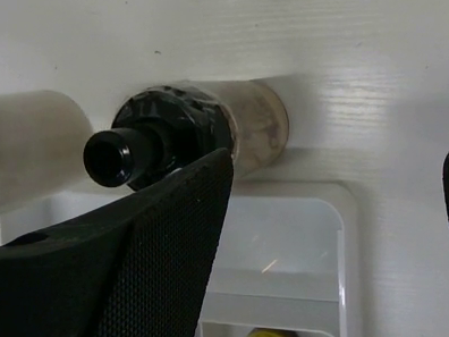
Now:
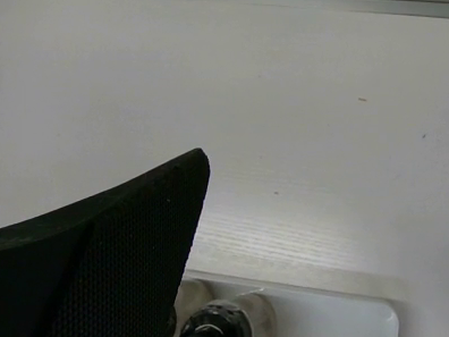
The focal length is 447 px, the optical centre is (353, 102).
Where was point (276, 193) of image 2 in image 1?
[156, 52]
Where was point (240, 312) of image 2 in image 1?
hidden
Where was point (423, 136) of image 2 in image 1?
out of view
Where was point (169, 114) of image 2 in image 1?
out of view
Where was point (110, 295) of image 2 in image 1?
on the gripper
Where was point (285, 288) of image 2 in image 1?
hidden
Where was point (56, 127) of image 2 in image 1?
out of view
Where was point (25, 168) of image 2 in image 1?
out of view
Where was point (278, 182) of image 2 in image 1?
[155, 35]
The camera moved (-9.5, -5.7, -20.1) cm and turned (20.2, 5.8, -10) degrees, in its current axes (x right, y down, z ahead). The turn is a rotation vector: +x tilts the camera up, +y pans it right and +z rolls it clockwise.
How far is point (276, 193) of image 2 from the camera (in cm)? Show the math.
Match in image 1: (156, 52)
Lens distortion: small
With the camera's turn undone = (156, 52) rotated by (-20.2, -5.8, 10) degrees = (95, 172)
Shift in x = 95 − 276 = -181 px
Pixels from centre = 95 − 353 = -258 px
Depth = (focal length × move right − pixels from centre × move ahead) ÷ shift = (447 × (-9.5) − (-258) × (-20.1)) ÷ (-181) = (-4246.5 − 5185.8) ÷ (-181) = -9432.3 ÷ (-181) = 52.1 cm
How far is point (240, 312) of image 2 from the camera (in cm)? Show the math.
Match in image 1: hidden, so can't triangulate
Depth ≈ 39.4 cm
